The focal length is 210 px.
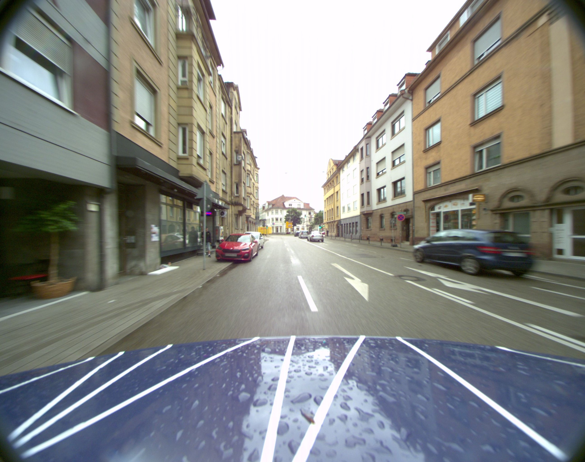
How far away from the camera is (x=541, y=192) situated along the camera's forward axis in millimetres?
9492

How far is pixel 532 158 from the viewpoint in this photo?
32.0 feet

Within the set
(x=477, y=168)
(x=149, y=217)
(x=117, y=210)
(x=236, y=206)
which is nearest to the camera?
(x=117, y=210)

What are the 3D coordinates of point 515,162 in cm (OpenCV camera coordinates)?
(1140, -364, 1057)

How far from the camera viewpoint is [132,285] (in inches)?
251

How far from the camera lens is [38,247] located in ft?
16.3

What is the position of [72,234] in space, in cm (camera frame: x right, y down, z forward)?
(-533, 3, 495)

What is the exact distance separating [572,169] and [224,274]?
14.9 metres

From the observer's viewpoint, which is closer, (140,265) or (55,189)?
(55,189)

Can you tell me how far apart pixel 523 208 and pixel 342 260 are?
909 cm

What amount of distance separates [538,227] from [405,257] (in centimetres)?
573

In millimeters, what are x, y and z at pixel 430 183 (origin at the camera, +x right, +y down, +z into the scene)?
(11262, -4129, 16899)

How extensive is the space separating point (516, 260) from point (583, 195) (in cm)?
653

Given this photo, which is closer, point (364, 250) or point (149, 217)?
point (149, 217)

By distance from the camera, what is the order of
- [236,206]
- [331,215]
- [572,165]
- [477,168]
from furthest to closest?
[331,215] → [236,206] → [477,168] → [572,165]

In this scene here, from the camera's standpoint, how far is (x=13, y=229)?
489 centimetres

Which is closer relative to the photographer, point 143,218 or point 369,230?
point 143,218

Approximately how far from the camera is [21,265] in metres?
4.93

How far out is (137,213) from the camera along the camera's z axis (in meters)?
7.08

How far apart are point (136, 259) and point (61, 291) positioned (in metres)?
2.48

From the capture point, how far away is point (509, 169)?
10.8 metres

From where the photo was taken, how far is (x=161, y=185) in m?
7.45

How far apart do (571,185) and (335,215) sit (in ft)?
122
